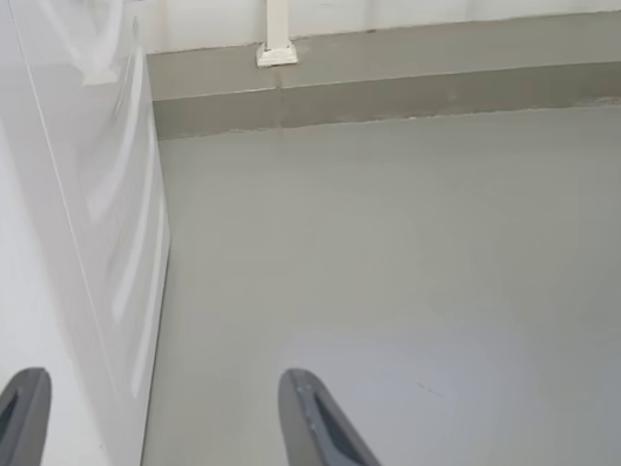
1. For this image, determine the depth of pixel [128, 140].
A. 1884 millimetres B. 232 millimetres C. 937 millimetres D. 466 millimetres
D. 466 millimetres
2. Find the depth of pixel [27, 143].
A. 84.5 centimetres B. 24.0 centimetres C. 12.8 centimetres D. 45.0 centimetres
B. 24.0 centimetres
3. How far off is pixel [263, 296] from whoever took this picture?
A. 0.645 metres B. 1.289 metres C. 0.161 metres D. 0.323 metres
A. 0.645 metres
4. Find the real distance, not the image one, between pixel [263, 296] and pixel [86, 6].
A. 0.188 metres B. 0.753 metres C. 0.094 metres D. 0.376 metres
D. 0.376 metres
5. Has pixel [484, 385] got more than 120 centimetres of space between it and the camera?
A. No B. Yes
A. No
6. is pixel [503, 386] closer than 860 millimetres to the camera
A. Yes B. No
A. Yes
